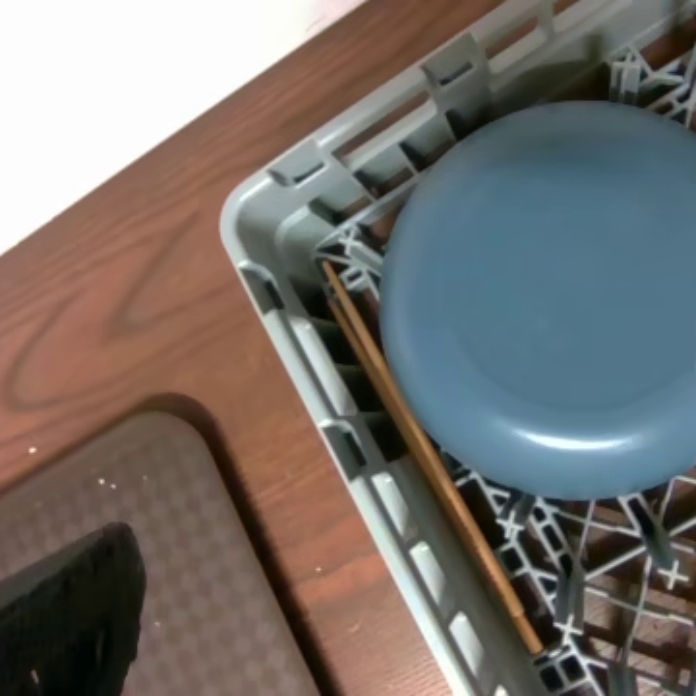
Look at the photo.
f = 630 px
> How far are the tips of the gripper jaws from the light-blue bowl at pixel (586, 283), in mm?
Roughly 198 mm
